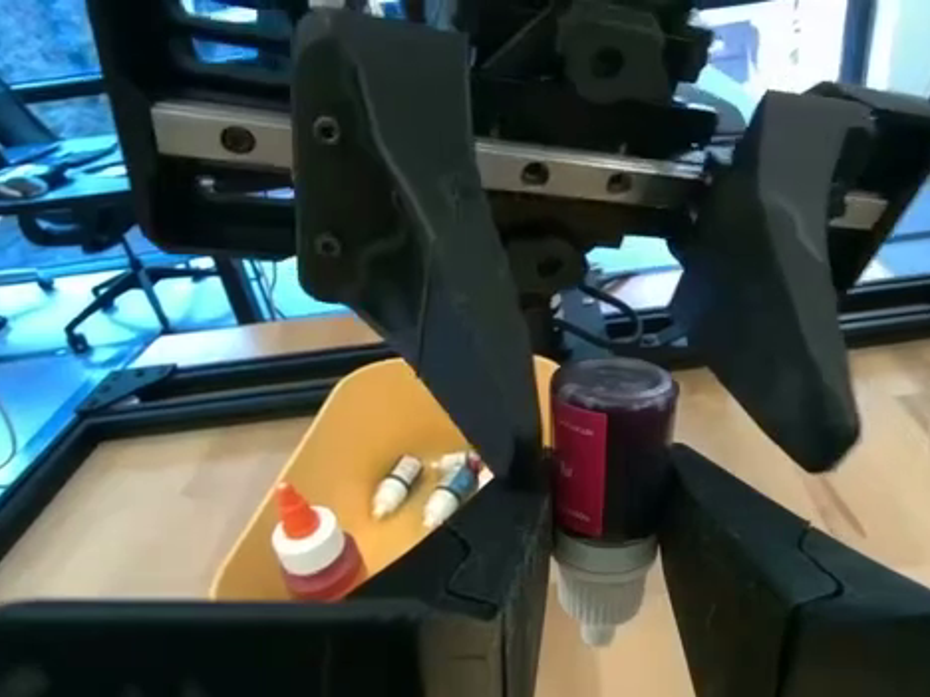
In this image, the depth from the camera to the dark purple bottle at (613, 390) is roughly 9 cm.
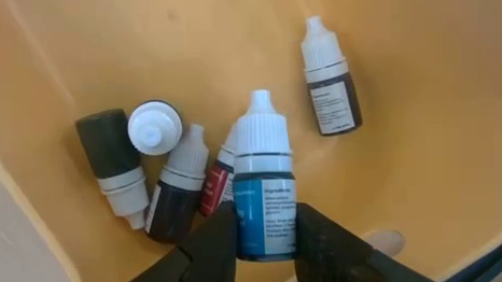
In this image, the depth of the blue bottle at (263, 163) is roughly 10 cm.
